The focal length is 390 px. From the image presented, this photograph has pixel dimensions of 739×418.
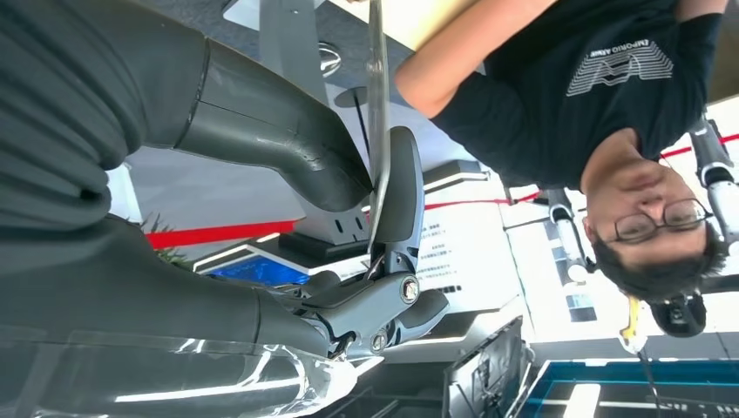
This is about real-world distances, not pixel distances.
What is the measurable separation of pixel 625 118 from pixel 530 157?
8.09 inches

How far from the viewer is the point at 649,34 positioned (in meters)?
0.76

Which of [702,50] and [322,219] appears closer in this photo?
[702,50]

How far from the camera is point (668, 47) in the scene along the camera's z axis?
0.76 metres

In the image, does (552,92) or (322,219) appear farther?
(322,219)

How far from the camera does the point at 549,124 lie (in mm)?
774

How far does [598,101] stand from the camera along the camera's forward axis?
772 millimetres

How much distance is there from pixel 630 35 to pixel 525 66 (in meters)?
0.21

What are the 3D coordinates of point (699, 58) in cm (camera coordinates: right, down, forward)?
(66.0, -30.0, 76.9)

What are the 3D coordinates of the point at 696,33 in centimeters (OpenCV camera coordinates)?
(65.1, -34.8, 76.4)

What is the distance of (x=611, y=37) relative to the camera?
29.87 inches

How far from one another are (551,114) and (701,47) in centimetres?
32.7

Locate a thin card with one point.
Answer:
[377, 104]

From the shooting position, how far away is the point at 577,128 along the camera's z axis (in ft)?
2.55

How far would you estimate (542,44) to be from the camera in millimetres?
775

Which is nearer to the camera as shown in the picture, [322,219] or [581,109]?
[581,109]

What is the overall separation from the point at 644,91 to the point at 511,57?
0.27 m

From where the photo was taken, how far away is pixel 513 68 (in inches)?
31.81
